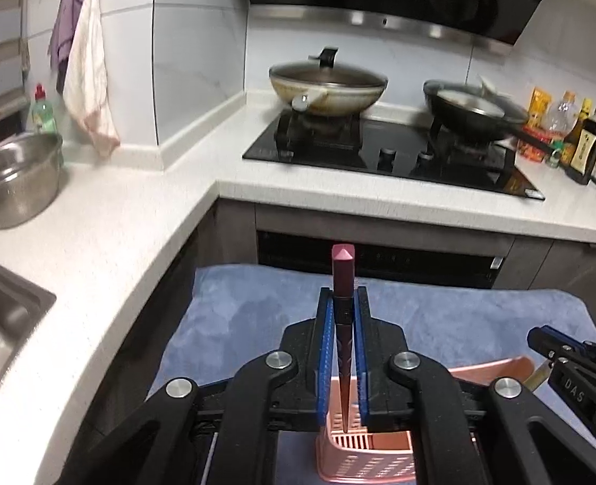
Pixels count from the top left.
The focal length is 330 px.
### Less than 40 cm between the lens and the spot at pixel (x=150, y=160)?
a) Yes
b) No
b)

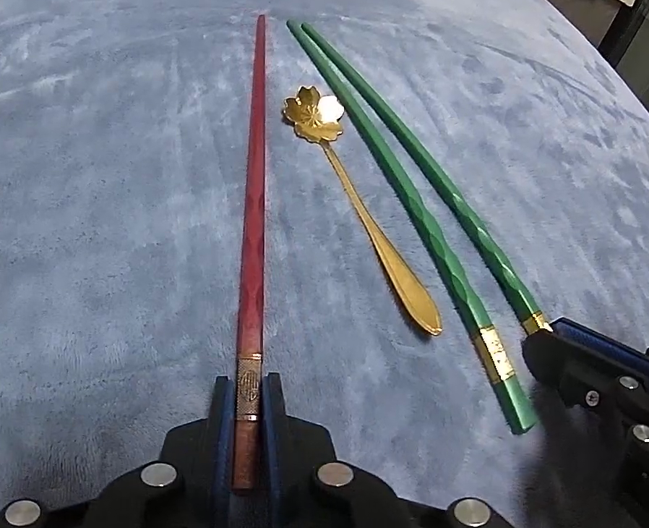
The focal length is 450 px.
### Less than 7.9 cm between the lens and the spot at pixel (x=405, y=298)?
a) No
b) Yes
a)

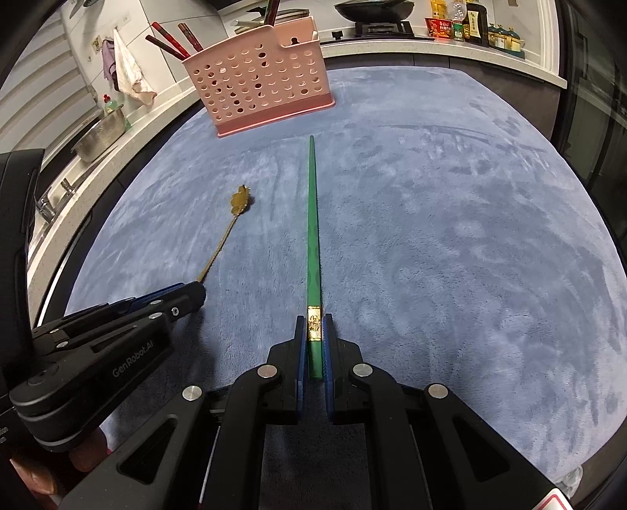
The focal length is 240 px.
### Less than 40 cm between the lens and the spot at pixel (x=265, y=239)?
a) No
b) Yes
b)

